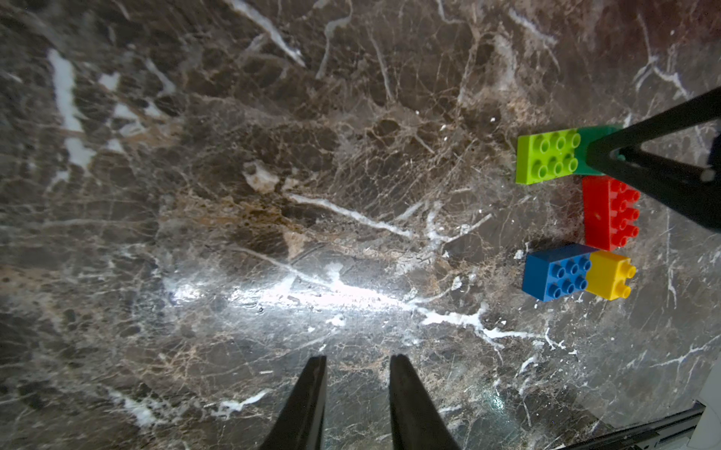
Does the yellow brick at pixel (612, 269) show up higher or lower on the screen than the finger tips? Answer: higher
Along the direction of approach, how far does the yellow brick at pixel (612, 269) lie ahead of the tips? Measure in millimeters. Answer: ~98 mm
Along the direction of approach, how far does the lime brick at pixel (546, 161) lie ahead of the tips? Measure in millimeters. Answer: ~118 mm
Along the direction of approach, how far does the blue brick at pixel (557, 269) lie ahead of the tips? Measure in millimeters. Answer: ~96 mm
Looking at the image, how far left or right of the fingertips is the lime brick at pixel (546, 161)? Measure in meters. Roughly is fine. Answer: 0.14 m right
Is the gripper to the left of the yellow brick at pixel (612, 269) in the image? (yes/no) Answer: yes
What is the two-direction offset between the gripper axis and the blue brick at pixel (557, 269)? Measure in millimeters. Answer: 154 mm right and 28 mm down
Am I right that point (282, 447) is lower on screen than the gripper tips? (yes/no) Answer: yes
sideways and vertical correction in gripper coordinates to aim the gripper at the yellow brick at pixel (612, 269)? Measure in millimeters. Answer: 200 mm right and 30 mm down
